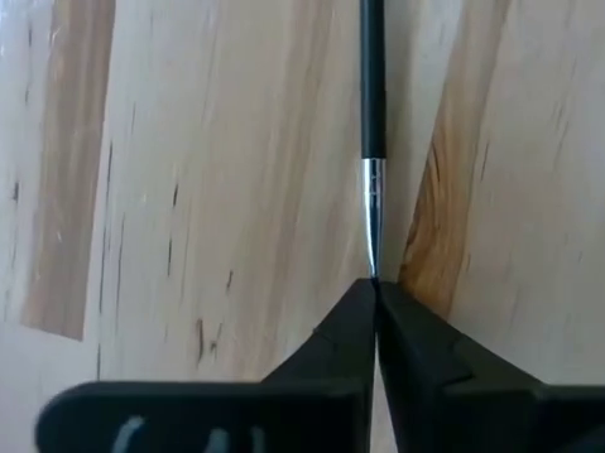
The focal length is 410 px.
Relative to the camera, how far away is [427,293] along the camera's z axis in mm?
95

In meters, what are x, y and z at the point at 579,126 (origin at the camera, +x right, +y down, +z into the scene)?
(0.059, -0.021, 0.081)

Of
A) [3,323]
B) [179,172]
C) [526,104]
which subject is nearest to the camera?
[526,104]

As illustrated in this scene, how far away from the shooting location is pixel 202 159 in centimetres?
10.3

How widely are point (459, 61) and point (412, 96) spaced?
0.012 m

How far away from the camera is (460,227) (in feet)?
0.297

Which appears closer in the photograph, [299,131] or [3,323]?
[299,131]

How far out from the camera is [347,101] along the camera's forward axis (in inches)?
3.64

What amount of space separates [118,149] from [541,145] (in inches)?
3.97

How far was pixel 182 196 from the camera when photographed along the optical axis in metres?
0.106

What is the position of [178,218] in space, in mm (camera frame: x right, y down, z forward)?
(-31, -2, 107)

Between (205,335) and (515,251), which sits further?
(205,335)

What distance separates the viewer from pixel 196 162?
103 mm

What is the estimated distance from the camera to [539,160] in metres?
0.084

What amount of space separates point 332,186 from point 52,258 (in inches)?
3.16

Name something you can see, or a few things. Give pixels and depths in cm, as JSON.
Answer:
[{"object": "slim brush", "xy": [371, 120], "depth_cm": 8.8}]

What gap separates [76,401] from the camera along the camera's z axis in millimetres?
36
